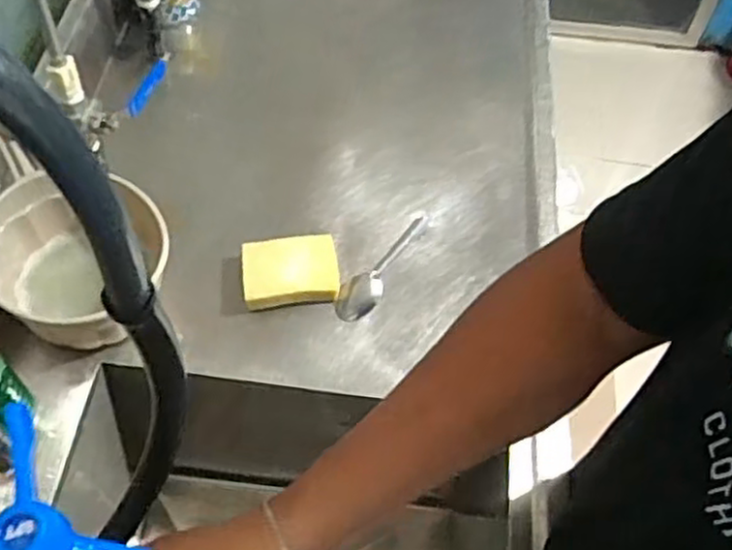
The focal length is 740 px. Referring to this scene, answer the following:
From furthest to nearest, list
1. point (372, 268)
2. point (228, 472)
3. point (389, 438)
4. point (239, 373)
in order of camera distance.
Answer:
point (228, 472)
point (372, 268)
point (239, 373)
point (389, 438)

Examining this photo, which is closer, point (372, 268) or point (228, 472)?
point (372, 268)

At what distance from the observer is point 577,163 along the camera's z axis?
2.220m

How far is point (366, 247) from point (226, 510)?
476 millimetres

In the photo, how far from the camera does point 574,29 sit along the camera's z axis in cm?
221.4

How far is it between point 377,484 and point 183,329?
392 millimetres

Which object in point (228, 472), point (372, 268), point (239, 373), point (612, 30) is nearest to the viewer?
point (239, 373)

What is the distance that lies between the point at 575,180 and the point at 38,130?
2092 millimetres

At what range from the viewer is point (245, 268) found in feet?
2.539

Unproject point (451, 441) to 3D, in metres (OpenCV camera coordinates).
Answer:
(0.052, 0.101, 0.451)

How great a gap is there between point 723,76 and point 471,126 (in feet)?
4.697

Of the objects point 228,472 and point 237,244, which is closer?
point 237,244

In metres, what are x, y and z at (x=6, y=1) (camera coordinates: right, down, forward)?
(-0.419, -0.319, 0.863)

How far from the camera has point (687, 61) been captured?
2.179 meters

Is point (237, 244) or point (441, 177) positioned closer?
point (237, 244)

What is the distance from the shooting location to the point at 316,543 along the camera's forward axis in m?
0.431

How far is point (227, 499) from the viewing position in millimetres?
1065

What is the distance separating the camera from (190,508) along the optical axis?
41.20 inches

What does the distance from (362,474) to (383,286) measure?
39.9cm

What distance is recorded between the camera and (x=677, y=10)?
7.125 feet

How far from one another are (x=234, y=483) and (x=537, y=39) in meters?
0.763

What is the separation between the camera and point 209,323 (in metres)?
0.786

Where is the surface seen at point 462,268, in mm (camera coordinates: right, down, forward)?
(111, -7, 850)
